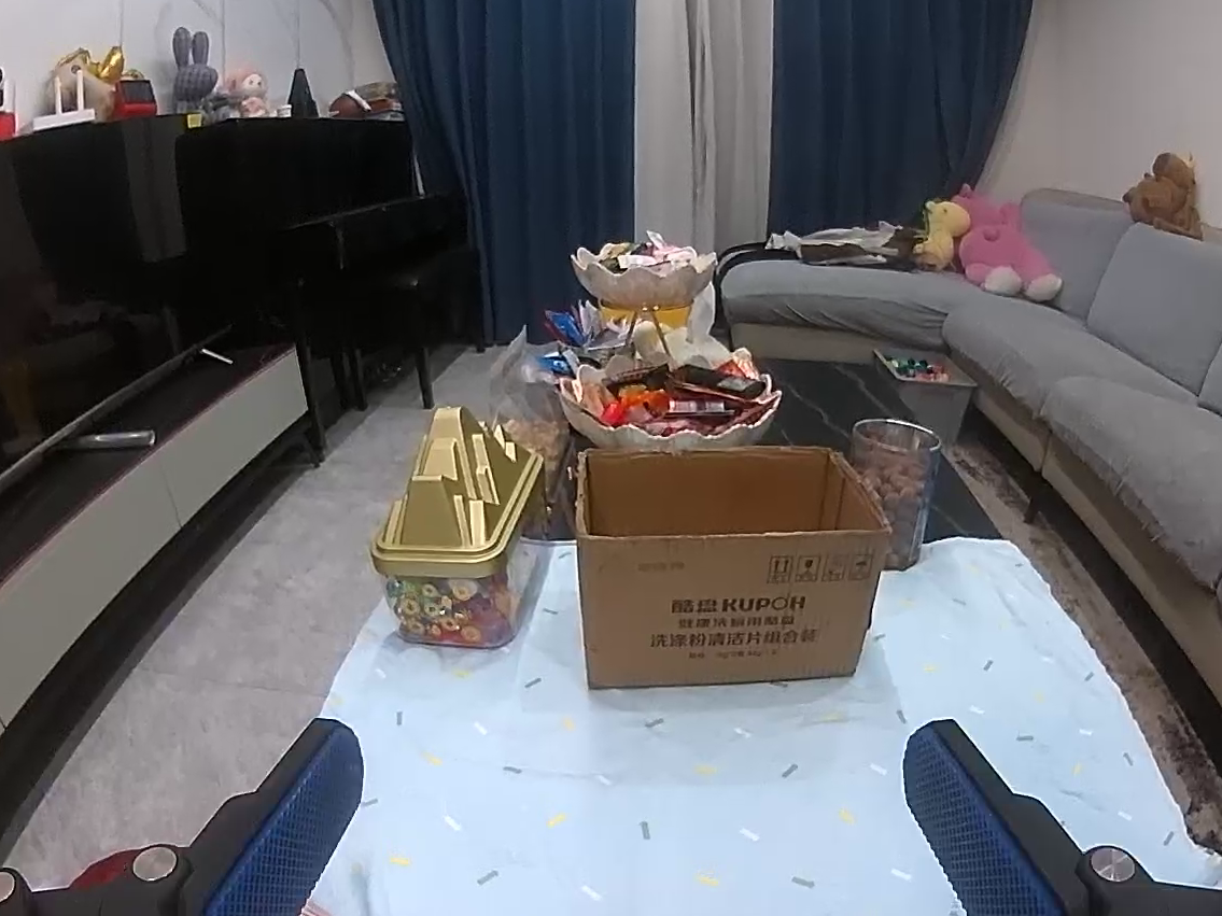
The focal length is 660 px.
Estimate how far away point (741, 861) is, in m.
0.403
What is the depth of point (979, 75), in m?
2.115
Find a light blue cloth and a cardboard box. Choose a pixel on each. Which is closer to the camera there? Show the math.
Light blue cloth: at (679, 890), depth ≈ 38.7 cm
Cardboard box: at (733, 565), depth ≈ 47.9 cm
Compare the depths: 38.7 < 47.9
Closer: light blue cloth
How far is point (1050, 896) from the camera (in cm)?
6.0
